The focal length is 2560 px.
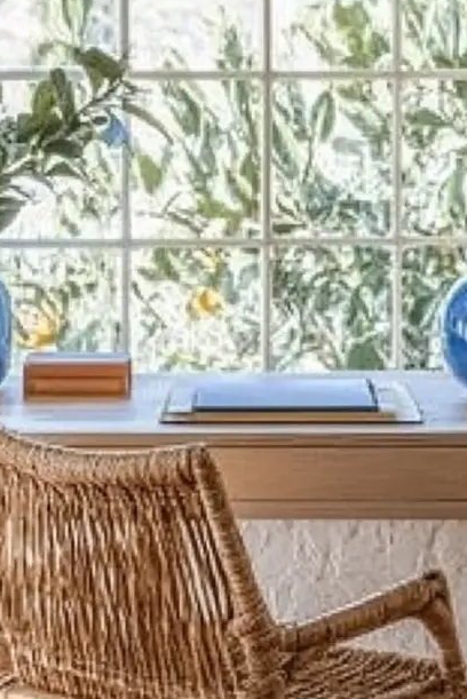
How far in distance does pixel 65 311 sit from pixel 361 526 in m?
0.75

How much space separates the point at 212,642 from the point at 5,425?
34.7 inches

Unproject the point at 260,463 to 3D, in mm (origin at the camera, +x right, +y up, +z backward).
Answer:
(42, -179, -4012)

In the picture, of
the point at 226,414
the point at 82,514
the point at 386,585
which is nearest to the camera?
the point at 82,514

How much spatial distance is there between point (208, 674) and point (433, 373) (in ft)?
5.27

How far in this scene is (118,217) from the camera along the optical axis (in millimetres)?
5135

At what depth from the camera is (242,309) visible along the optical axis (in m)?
5.14

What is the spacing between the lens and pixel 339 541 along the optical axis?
4903 mm

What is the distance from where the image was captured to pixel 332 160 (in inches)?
201

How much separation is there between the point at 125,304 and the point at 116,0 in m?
0.61

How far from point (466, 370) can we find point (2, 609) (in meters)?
1.08

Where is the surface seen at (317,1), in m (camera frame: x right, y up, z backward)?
(0.17, 0.69, -5.09)

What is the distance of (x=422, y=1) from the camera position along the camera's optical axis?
5085 mm

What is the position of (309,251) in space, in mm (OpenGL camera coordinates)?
(153, 197, -5127)

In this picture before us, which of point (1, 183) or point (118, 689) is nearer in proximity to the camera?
point (118, 689)

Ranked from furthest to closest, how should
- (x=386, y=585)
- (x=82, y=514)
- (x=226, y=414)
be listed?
1. (x=386, y=585)
2. (x=226, y=414)
3. (x=82, y=514)

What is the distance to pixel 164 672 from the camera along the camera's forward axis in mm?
3398

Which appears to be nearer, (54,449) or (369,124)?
(54,449)

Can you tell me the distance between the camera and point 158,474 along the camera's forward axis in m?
3.24

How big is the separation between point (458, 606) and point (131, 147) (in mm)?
1122

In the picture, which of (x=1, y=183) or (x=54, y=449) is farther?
(x=1, y=183)

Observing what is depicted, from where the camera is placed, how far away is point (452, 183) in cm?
512

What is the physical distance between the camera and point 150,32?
5.09 m
